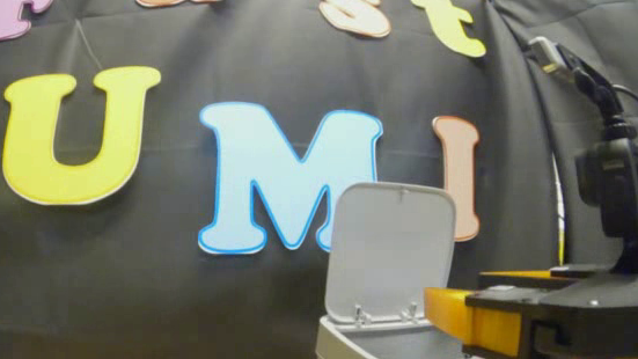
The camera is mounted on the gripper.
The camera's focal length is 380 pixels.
what is distance of the point at x=464, y=158 to the camera
Answer: The point at x=464, y=158 sits 38.2 inches from the camera.
How far does the point at x=505, y=175 lie from the point of view of this shot?
Answer: Measured from the camera, the point at x=505, y=175 is 41.1 inches away.
How far apart, point to point, are the point at x=464, y=158 and the point at x=505, y=175?
Answer: The actual distance between the point at x=464, y=158 and the point at x=505, y=175 is close to 7.6 inches.
How far from the point at x=129, y=212 is the point at x=166, y=165?
Answer: Taking depth into account, the point at x=166, y=165 and the point at x=129, y=212 are 5.2 inches apart.
